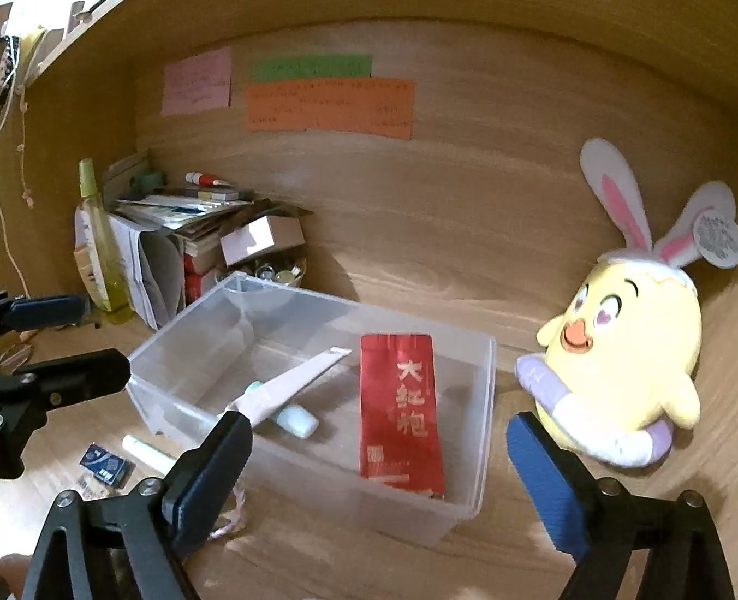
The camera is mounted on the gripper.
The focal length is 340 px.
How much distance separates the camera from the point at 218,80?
34.5 cm
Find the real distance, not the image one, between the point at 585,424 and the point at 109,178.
59.5 cm
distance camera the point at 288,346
34.9 cm
